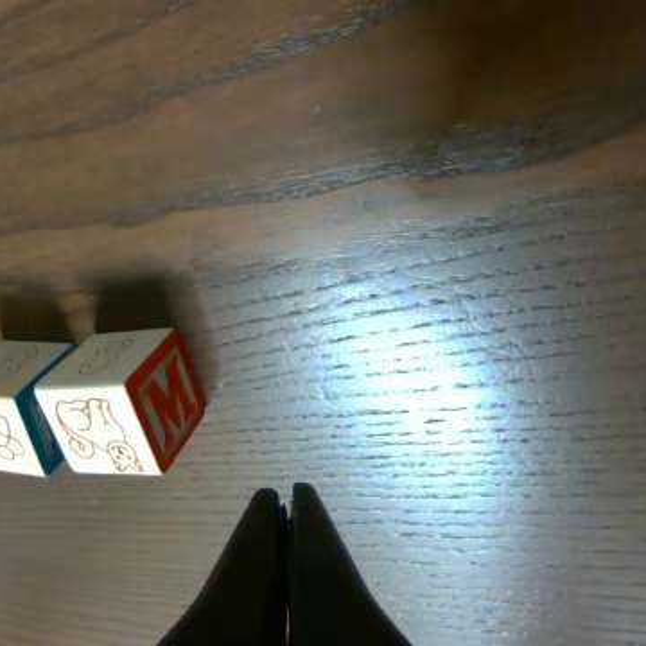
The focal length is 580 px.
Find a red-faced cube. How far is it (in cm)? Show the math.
Position in the image: (119, 393)
Edges: (58, 439), (193, 371)
Size in the image = sqrt((193 - 58)**2 + (439 - 371)**2) = 151 px
Real size ~ 4.1 cm
Depth = focal length * real size / size in the image = 580 * 4.1 / 151 = 15.7 cm
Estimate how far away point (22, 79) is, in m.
0.146
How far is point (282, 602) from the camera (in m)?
0.072
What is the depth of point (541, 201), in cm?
12.2
